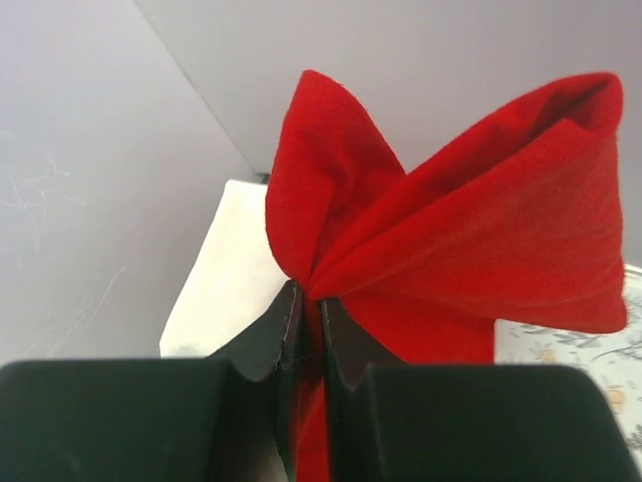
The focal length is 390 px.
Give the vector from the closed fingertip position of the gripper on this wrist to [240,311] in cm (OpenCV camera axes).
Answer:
(-6.5, 4.3, 20.7)

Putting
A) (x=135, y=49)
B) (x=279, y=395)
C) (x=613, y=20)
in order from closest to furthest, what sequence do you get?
(x=279, y=395) < (x=613, y=20) < (x=135, y=49)

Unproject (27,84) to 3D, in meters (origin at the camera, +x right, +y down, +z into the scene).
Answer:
(-0.233, -0.130, 0.317)

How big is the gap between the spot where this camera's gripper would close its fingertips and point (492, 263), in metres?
0.07

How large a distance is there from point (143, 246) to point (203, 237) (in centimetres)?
9.4

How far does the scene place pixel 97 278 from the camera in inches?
16.25

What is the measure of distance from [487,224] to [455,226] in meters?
0.01

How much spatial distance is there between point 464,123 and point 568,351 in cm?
23.4

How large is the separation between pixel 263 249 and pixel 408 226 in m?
0.26

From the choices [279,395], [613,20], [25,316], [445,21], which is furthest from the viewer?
[25,316]

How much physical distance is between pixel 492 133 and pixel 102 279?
16.18 inches

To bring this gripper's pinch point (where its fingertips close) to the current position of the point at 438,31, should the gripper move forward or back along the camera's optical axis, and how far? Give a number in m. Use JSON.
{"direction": "forward", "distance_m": 0.117}

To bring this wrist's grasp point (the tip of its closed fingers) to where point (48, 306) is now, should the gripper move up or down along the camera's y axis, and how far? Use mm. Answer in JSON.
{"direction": "down", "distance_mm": 42}

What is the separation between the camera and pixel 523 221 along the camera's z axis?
0.14 metres

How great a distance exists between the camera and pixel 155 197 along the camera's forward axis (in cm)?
45.4

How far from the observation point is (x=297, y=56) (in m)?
0.35

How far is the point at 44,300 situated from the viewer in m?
0.37

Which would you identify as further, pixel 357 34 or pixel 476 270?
pixel 357 34

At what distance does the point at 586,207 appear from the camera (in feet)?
0.47

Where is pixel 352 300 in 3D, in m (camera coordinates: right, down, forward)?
(0.014, 0.020, 0.140)

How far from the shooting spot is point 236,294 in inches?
14.38

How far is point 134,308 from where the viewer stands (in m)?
0.46

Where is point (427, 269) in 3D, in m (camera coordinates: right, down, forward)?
(0.042, 0.009, 0.145)

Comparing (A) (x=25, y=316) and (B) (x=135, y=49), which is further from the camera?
(B) (x=135, y=49)

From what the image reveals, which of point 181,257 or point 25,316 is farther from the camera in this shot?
point 181,257

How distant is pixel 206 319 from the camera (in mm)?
361

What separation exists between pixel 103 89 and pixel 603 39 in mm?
396
